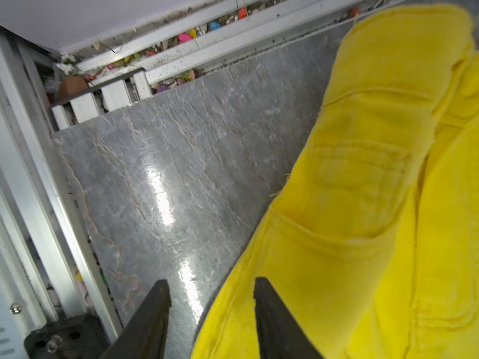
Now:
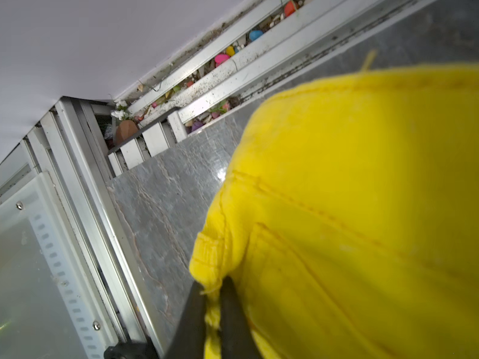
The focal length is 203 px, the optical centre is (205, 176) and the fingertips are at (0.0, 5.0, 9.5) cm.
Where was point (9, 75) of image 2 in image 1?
out of view
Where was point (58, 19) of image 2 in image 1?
out of view
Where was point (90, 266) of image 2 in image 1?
[13, 236]
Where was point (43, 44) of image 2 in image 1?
out of view
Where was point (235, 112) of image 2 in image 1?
[203, 78]
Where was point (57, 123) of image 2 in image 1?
out of view
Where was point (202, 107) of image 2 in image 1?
[170, 72]
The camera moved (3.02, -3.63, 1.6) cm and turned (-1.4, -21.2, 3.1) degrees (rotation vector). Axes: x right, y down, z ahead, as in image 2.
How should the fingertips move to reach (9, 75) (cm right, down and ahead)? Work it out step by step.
In image 1: out of view, so can't triangulate
Depth by eye ≈ 13.3 cm
Right of the camera ≈ -12.9 cm
Down from the camera ≈ -6.2 cm
Offset = (right, down, depth) − fingertips = (-12.9, -6.2, 13.3) − (0.0, 5.0, 9.5) = (-12.9, -11.2, 3.8) cm
If I closed now, would that point be between the fingertips? no
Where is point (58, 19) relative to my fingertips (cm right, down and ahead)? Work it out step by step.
In image 1: out of view, so can't triangulate
Depth by eye ≈ 10.9 cm
Right of the camera ≈ -8.0 cm
Down from the camera ≈ -7.9 cm
Offset = (right, down, depth) − fingertips = (-8.0, -7.9, 10.9) − (0.0, 5.0, 9.5) = (-8.0, -12.9, 1.4) cm
If I closed now, would that point be between the fingertips? no
